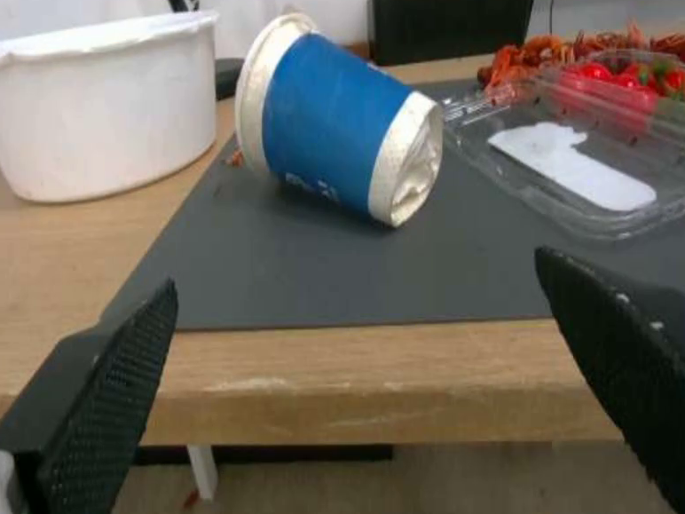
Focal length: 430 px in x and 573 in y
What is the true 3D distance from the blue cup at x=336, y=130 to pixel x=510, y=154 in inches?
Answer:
5.8
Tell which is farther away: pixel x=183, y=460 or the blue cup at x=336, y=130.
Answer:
pixel x=183, y=460
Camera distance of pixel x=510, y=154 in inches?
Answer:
12.6
